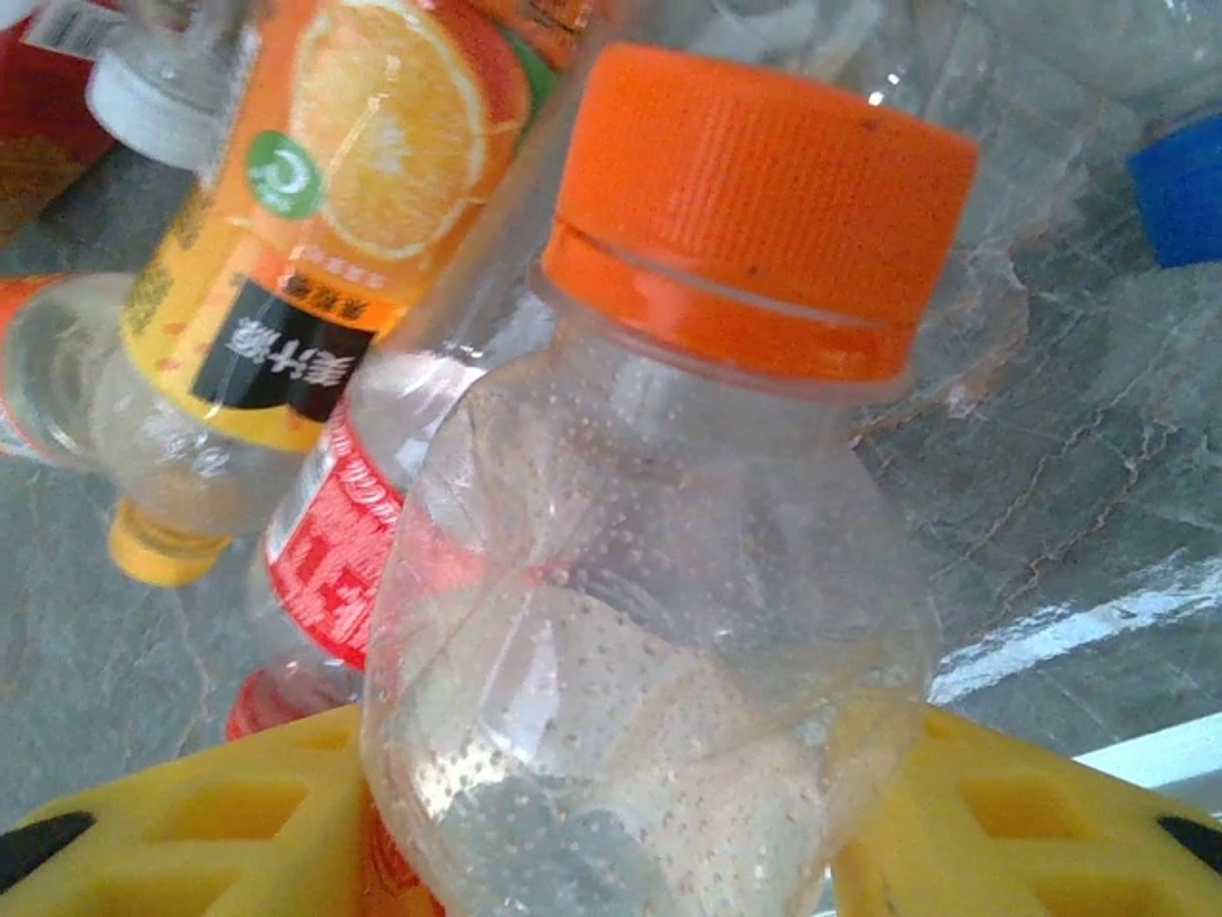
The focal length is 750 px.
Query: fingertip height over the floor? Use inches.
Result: 3.3 in
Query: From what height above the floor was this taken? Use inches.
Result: 6.3 in
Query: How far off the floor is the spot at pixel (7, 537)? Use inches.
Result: 0.0 in
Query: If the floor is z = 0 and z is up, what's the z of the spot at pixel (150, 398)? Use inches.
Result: 2.4 in
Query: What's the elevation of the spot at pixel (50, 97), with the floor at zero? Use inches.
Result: 1.4 in
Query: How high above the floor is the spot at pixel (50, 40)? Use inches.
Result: 1.8 in
